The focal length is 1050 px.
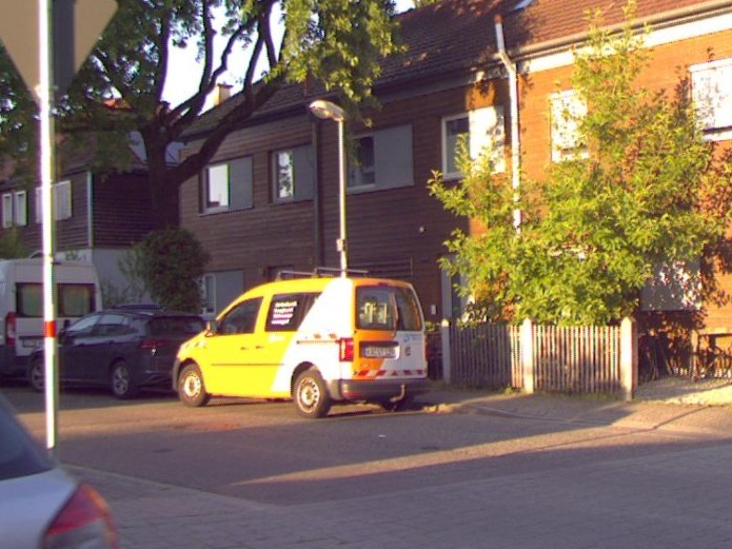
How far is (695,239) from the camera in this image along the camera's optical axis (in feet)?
50.1

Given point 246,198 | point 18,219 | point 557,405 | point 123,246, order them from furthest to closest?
point 18,219
point 123,246
point 246,198
point 557,405

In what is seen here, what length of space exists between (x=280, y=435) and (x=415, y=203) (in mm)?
12117

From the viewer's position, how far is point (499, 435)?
427 inches

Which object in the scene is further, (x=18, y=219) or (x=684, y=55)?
(x=18, y=219)

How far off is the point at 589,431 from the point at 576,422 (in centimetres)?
104

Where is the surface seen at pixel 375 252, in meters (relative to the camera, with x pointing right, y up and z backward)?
(0.25, 0.48, -23.81)

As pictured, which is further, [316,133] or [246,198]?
[246,198]

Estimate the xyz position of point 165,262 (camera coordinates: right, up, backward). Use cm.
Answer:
(-440, 25, -2374)

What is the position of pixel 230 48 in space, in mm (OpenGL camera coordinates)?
(-2915, 4733, -23124)

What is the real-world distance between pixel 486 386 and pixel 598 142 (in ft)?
13.2

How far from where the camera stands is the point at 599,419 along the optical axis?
12.3m

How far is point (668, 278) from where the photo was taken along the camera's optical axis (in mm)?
17955

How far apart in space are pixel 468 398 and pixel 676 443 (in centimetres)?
472

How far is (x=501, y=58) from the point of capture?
68.2 ft

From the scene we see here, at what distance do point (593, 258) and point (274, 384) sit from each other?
5.11 metres

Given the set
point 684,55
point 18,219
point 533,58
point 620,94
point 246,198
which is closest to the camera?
point 620,94

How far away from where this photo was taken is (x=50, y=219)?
1431 inches

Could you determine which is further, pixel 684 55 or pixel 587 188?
pixel 684 55

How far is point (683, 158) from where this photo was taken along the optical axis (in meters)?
15.6

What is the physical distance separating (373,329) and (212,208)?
15992 mm

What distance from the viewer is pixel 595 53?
51.3 feet

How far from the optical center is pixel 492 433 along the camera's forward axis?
435 inches
